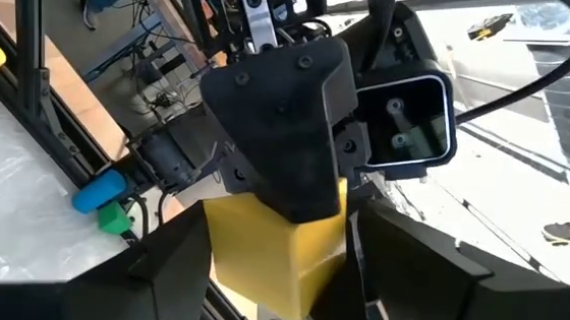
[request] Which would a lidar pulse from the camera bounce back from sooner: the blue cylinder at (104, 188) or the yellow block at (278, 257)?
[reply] the yellow block
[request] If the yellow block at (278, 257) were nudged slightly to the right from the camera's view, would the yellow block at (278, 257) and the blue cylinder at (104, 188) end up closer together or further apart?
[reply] further apart
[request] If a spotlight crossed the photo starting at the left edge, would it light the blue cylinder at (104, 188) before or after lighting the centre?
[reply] before
